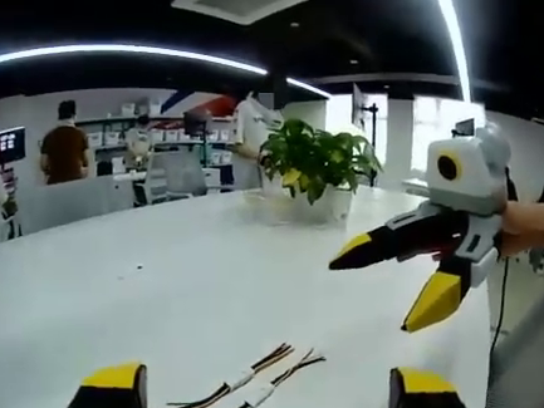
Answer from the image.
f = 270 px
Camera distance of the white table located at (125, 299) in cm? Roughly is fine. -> approximately 35 cm
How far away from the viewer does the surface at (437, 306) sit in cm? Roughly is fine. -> approximately 14 cm
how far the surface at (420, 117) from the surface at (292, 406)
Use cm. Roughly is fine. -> approximately 552 cm
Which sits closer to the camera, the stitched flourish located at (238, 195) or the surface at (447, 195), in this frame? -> no stitched flourish in view
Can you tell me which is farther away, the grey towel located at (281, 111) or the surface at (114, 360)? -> can't see any grey towel
